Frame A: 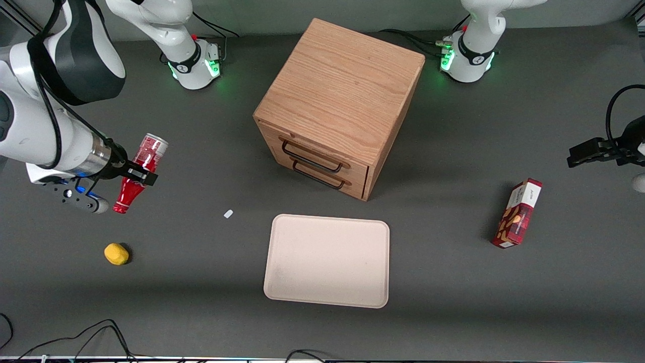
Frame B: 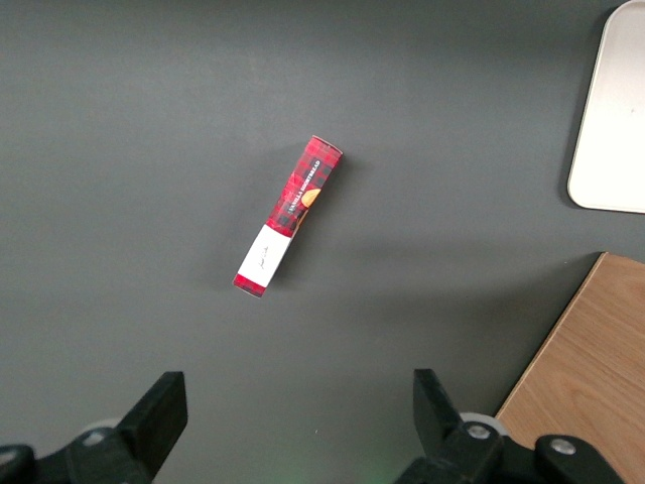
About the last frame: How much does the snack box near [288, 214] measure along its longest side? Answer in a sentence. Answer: It measures roughly 8.3in.
